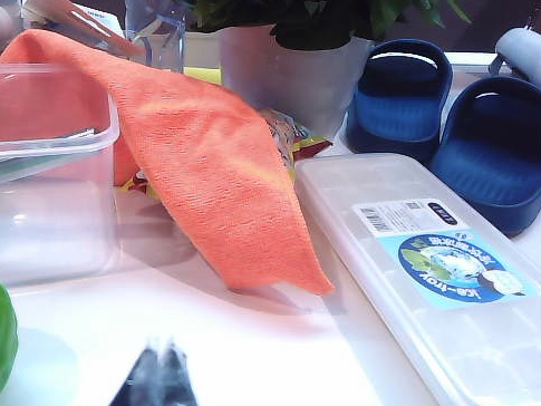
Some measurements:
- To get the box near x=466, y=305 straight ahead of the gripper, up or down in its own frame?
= down
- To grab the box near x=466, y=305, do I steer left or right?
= right
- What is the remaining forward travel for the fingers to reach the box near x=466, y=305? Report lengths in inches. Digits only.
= 5.3
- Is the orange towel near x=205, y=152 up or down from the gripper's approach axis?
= down
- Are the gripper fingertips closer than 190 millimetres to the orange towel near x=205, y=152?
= No
